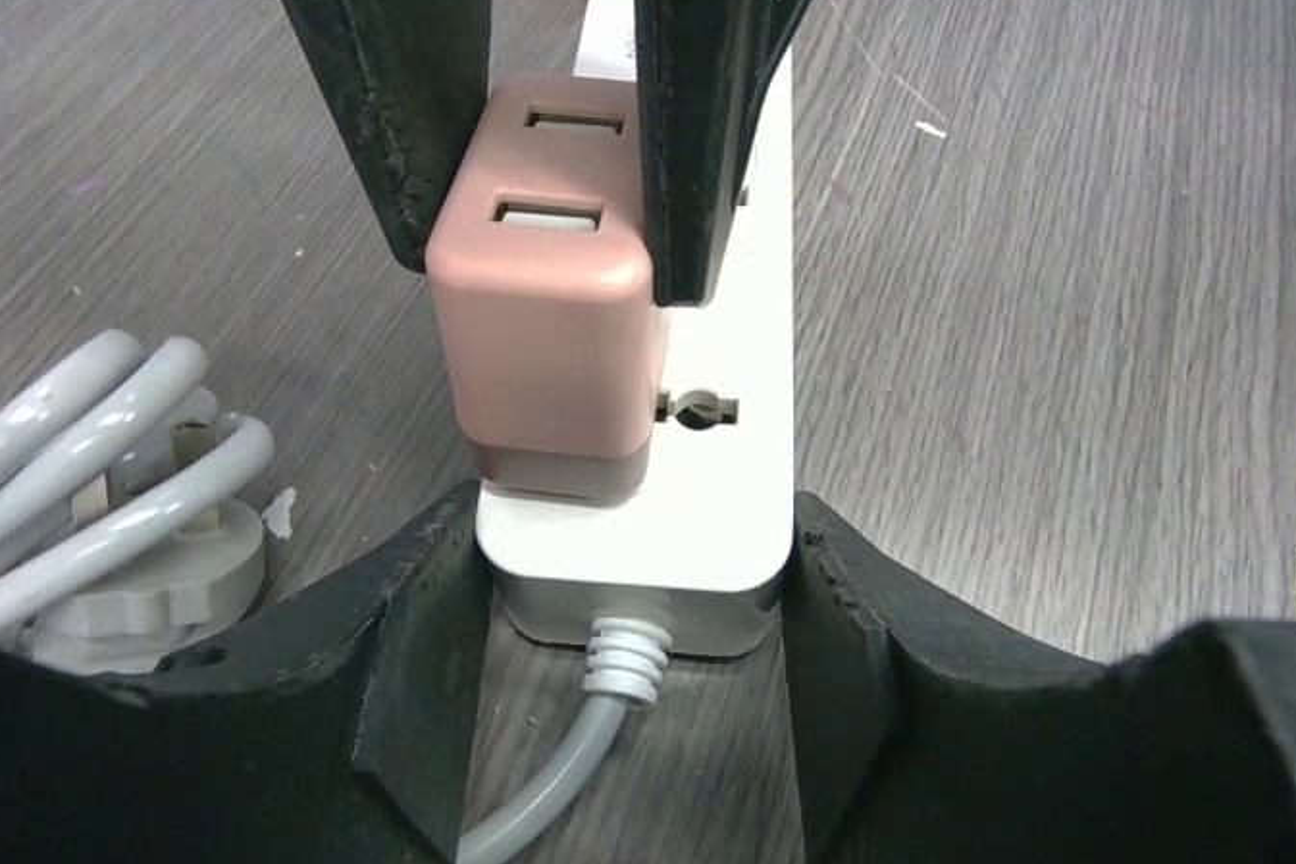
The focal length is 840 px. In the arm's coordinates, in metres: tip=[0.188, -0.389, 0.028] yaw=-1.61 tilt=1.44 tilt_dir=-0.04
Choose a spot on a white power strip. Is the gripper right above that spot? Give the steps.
White power strip: pixel (667, 559)
Spot straight below the gripper: (632, 511)
Gap right in the image ≈ 0.006 m
Gap up in the image ≈ -0.018 m
Image right, in the arm's axes = (cos(yaw), sin(yaw)) = (cos(-1.61), sin(-1.61)) = (-0.039, -0.999)
Image up, in the arm's axes = (-sin(yaw), cos(yaw)) = (0.999, -0.039)
Move = gap right * image right + gap up * image up = 0.006 * (-0.039, -0.999) + (-0.018) * (0.999, -0.039) = (-0.018, -0.005) m
Goal = tip + move = (0.188, -0.389) + (-0.018, -0.005) = (0.170, -0.394) m
Length of the move = sqrt((-0.018)^2 + (-0.005)^2) = 0.019 m
Lined up (within 0.02 m)? 0.019 < 0.02, so yes
